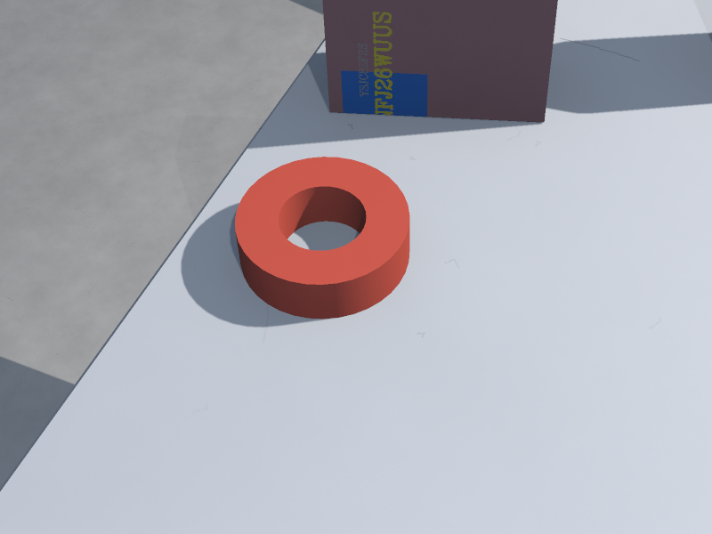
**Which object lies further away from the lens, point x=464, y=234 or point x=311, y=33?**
point x=311, y=33

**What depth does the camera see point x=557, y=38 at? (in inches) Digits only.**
21.3

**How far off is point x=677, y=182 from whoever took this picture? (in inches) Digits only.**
18.9

